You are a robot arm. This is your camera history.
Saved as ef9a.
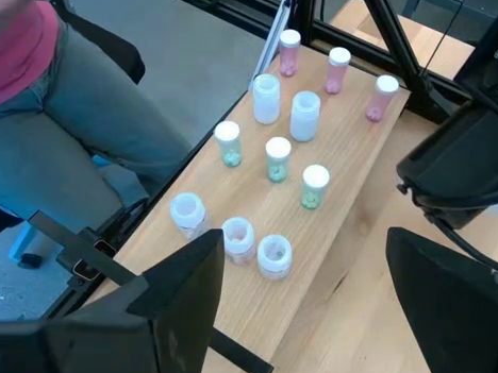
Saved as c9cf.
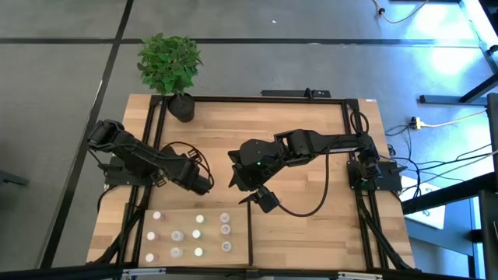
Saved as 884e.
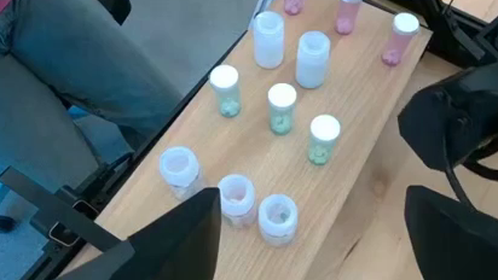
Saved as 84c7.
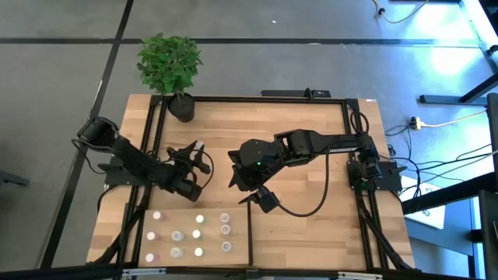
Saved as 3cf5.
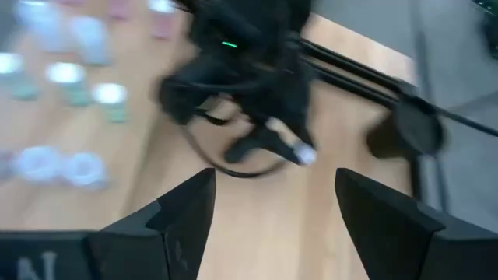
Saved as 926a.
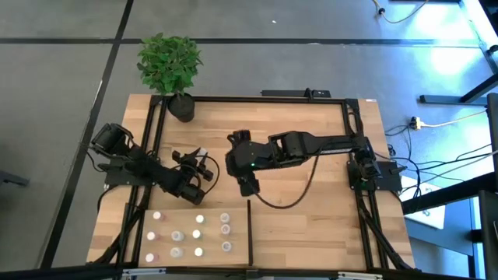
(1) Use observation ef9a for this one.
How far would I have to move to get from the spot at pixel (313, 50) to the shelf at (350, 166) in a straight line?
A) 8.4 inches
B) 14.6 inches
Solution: A) 8.4 inches
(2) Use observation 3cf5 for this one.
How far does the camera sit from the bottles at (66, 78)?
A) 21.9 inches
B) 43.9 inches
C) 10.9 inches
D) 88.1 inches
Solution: C) 10.9 inches
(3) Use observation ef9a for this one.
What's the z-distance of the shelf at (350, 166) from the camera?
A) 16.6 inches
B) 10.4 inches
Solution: A) 16.6 inches
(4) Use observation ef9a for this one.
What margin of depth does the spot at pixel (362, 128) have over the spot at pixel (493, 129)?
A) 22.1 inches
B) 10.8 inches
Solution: B) 10.8 inches
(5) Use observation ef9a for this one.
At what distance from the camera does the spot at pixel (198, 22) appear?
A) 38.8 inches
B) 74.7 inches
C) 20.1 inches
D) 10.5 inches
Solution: B) 74.7 inches
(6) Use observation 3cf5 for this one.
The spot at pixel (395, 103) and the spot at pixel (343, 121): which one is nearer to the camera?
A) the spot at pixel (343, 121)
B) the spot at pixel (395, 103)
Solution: B) the spot at pixel (395, 103)
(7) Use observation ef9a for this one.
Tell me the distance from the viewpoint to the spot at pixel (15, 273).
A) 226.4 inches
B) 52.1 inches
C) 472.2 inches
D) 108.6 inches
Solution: B) 52.1 inches
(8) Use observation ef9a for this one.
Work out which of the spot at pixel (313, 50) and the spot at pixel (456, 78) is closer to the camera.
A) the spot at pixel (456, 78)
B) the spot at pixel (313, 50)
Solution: A) the spot at pixel (456, 78)
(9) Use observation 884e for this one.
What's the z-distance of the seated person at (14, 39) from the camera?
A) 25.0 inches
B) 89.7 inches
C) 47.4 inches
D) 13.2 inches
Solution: A) 25.0 inches
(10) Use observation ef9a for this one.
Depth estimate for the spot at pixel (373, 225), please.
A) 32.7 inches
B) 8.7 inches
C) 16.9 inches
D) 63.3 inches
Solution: C) 16.9 inches
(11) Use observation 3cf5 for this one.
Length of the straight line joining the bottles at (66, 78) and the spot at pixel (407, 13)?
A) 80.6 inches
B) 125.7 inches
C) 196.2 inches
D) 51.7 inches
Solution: B) 125.7 inches
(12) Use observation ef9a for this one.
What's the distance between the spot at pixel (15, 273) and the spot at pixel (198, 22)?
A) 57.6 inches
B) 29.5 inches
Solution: A) 57.6 inches
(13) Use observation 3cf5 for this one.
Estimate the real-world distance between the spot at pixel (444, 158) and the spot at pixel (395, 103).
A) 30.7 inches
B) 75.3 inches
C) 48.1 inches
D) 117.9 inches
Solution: B) 75.3 inches
